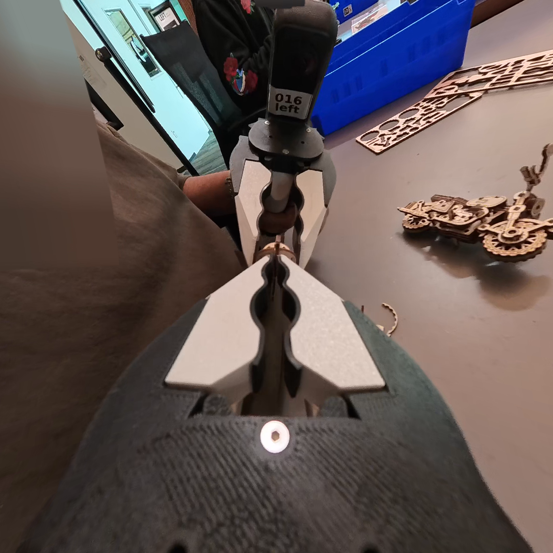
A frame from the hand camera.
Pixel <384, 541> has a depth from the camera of 3.7 cm.
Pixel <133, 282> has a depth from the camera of 20.0 cm.
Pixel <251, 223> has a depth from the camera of 18.1 cm.
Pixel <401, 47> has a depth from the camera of 40.6 cm.
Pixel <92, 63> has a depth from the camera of 267.2 cm.
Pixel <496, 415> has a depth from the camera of 15.0 cm.
